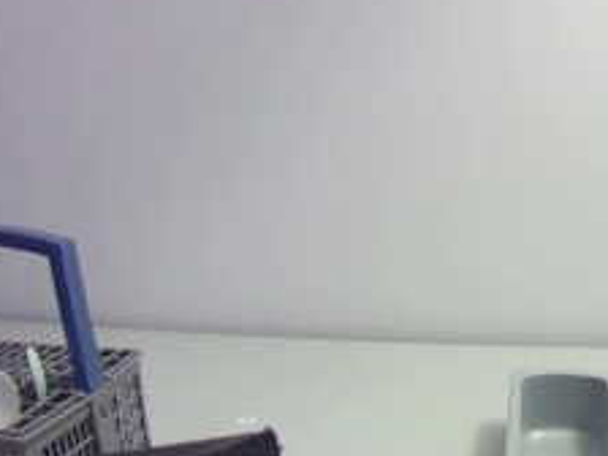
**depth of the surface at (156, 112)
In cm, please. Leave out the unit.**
88.1

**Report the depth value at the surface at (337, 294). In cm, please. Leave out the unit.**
83.4

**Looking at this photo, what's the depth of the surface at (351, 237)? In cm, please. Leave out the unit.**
81.9

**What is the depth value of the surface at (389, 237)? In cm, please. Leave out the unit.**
80.4

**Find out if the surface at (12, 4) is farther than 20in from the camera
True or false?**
true

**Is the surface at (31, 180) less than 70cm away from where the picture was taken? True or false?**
false

